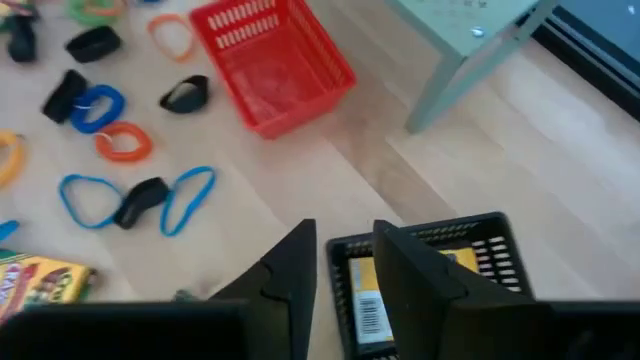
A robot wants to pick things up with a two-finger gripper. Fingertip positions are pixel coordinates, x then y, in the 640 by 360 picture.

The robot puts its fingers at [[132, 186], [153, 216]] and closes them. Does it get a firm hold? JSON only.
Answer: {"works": true}

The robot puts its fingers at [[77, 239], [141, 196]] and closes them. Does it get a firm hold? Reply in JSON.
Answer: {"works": false, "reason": "finger_hits_object"}

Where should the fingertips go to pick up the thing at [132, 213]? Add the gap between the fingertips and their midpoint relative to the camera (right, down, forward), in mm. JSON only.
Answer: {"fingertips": [[130, 186], [155, 217]], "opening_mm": 43, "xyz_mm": [-171, 23, 314]}

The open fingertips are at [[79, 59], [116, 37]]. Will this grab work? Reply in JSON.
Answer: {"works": false, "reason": "too_narrow"}

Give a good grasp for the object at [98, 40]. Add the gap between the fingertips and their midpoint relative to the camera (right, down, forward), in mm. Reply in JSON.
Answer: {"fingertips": [[69, 66], [125, 32]], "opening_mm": 71, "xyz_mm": [-252, -148, 368]}

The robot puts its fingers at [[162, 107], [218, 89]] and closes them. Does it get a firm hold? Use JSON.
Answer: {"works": false, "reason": "blocked"}

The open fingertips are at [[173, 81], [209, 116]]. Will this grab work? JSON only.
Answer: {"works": true}

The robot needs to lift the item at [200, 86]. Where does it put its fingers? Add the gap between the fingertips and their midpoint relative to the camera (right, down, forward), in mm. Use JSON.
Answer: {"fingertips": [[175, 79], [204, 119]], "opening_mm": 62, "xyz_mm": [-140, -86, 352]}

